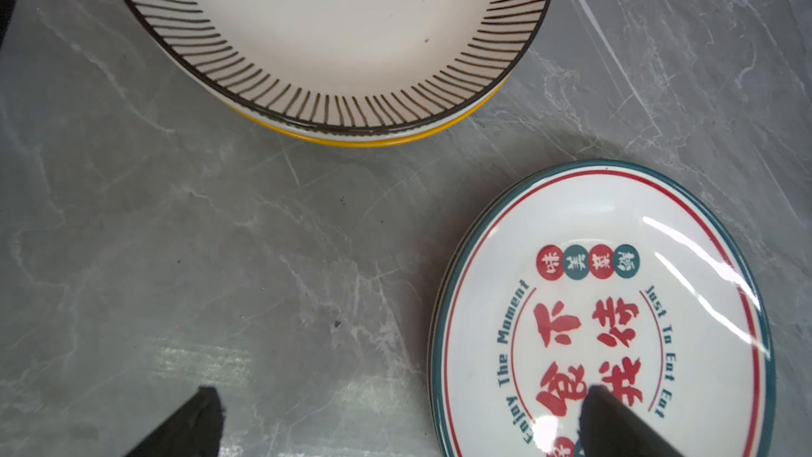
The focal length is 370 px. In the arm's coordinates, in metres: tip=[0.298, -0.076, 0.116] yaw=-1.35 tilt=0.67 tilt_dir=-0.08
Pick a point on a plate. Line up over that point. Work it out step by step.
Plate: at (599, 287)
Going straight down, the gripper lands at: (362, 334)
Error right in the image ≈ 0.133 m
Error up in the image ≈ 0.020 m
Image right, in the arm's axes = (cos(yaw), sin(yaw)) = (cos(-1.35), sin(-1.35)) = (0.219, -0.976)
Image up, in the arm's axes = (-sin(yaw), cos(yaw)) = (0.976, 0.219)
Move = error right · image right + error up · image up = 0.133 · (0.219, -0.976) + 0.020 · (0.976, 0.219) = (0.049, -0.125) m
Target = tip + move = (0.298, -0.076) + (0.049, -0.125) = (0.347, -0.201) m
Length of the move = √(0.049² + (-0.125)²) = 0.134 m
Lined up before moving (within 0.02 m)? 0.134 ≥ 0.02, so no
